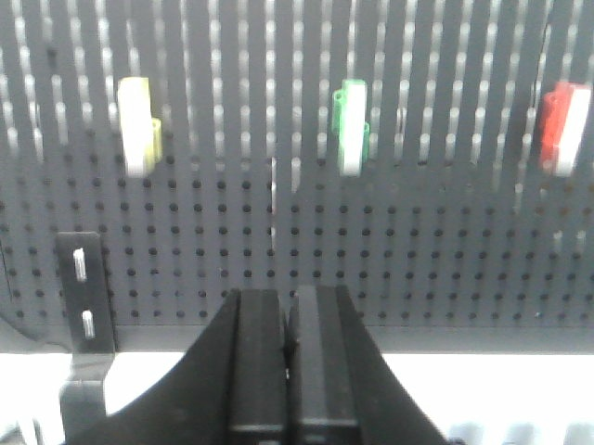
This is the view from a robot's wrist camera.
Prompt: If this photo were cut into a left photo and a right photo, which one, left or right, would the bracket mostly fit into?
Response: Left

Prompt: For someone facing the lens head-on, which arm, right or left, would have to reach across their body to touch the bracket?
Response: Left

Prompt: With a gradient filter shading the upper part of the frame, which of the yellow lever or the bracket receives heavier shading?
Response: The yellow lever

